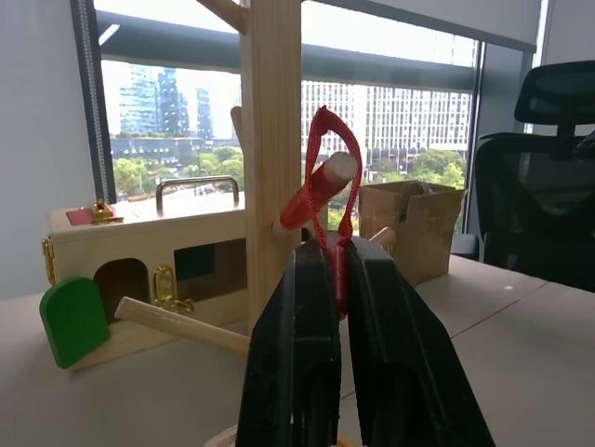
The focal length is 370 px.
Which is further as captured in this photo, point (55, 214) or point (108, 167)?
point (108, 167)

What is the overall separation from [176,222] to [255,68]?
0.193 metres

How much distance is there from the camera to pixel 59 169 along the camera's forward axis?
25.98 inches

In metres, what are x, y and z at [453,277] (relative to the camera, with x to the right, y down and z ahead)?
(0.269, 0.092, 0.633)

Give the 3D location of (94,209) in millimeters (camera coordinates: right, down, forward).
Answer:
(-217, -16, 389)

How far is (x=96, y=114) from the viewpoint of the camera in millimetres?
713

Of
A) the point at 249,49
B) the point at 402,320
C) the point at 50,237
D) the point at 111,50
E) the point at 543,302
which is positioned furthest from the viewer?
the point at 111,50

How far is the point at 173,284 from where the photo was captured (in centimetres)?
38.3

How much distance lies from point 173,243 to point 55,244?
0.103 m

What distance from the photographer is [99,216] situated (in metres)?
0.363

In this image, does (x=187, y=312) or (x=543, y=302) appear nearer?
(x=187, y=312)

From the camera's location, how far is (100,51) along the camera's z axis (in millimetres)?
722

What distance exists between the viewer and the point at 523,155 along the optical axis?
99.0 cm

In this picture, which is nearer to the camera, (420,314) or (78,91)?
(420,314)

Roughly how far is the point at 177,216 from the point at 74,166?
1.425 feet

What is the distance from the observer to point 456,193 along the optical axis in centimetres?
57.6

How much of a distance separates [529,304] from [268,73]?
1.648ft

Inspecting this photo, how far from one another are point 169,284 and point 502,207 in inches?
37.91

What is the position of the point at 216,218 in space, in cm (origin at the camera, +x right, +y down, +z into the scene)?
(-8.8, -0.7, 39.9)

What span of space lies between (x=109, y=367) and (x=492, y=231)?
101.7 centimetres

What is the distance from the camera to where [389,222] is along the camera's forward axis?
527 mm

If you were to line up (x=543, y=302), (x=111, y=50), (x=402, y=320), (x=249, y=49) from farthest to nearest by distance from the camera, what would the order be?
1. (x=111, y=50)
2. (x=543, y=302)
3. (x=249, y=49)
4. (x=402, y=320)

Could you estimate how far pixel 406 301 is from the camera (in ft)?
0.230
